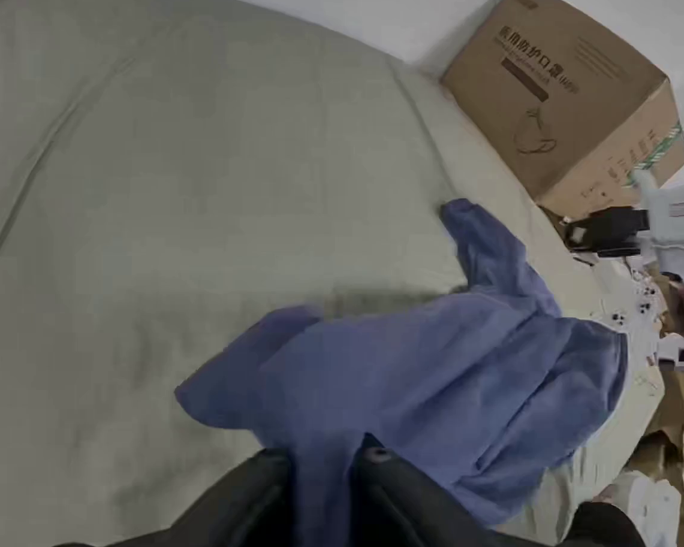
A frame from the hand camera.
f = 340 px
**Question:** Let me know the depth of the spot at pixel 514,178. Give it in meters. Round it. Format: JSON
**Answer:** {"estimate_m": 0.78}

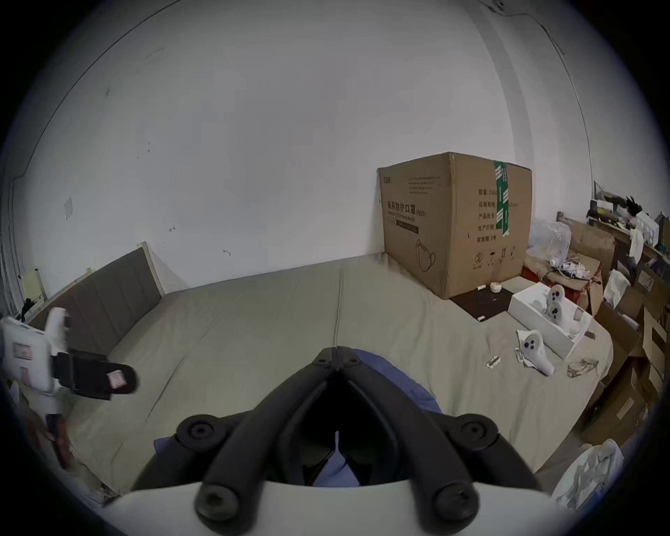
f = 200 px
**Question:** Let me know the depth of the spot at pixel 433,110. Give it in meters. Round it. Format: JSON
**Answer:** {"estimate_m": 0.91}

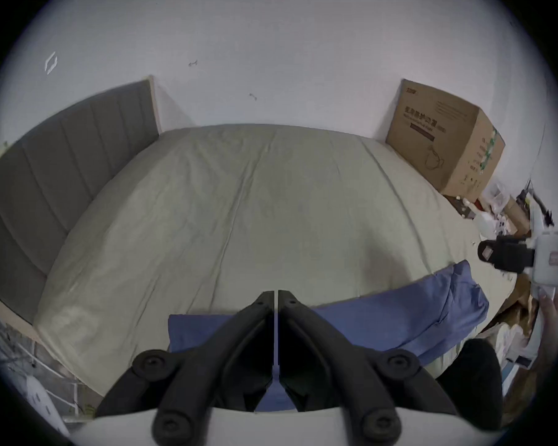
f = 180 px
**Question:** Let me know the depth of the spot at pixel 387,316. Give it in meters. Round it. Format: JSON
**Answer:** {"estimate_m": 0.24}

